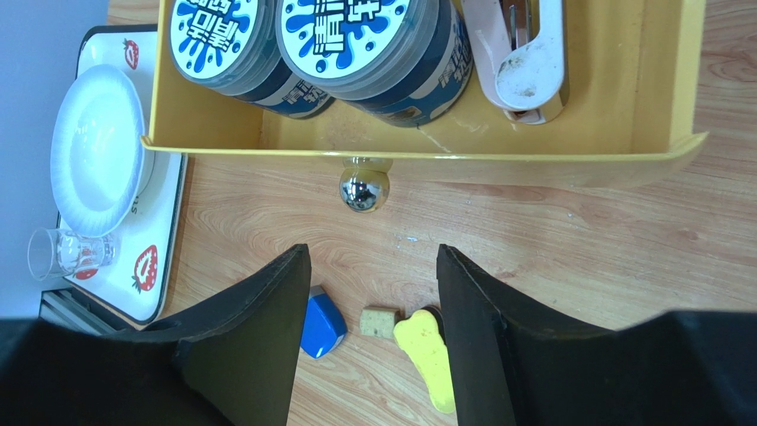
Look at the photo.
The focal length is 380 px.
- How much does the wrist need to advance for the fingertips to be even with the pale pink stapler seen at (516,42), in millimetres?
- roughly 68 mm
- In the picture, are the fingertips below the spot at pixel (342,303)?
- no
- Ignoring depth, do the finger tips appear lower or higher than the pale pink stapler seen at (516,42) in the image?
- lower
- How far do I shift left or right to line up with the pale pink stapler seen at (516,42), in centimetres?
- 5.8 cm to the right
